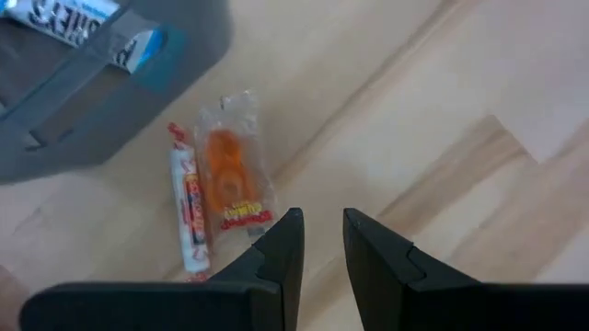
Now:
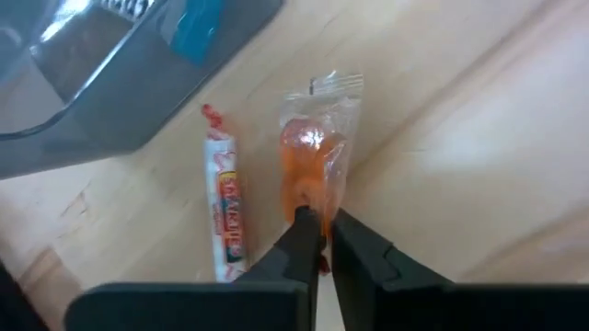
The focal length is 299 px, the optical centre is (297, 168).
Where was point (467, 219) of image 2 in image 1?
[362, 193]
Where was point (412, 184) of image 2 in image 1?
[326, 173]
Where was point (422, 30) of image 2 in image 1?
[325, 72]
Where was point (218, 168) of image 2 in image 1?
[184, 172]
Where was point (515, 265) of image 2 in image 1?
[393, 220]
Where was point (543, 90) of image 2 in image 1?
[396, 110]
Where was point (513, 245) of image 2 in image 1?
[390, 208]
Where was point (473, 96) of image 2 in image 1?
[359, 113]
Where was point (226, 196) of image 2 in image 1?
[192, 193]
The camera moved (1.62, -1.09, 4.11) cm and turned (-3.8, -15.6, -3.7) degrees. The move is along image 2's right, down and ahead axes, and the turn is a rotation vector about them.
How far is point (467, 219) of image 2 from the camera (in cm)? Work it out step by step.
Same point in image 1: (362, 193)
Lens distortion: small
With the camera's turn undone = (362, 193) rotated by (3.8, 15.6, 3.7) degrees = (453, 182)
Shift in y = 182 - 219 = -37 px
Pixels from centre = 182 - 168 = 14 px
Depth = (focal length · move down - pixels from centre · move ahead) / shift = (299 · (-1.09) - 14 · 4.11) / (-37) = (-325.91 - 57.54) / (-37) = -383.45 / (-37) = 10.4 cm
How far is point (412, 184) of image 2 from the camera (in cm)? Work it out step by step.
Same point in image 1: (326, 173)
Lens distortion: small
With the camera's turn undone = (326, 173) rotated by (3.8, 15.6, 3.7) degrees = (413, 157)
Shift in y = 157 - 184 = -27 px
Pixels from centre = 157 - 168 = -11 px
Depth = (focal length · move down - pixels from centre · move ahead) / shift = (299 · (-1.09) - (-11) · 4.11) / (-27) = (-325.91 - (-45.21)) / (-27) = -280.7 / (-27) = 10.4 cm
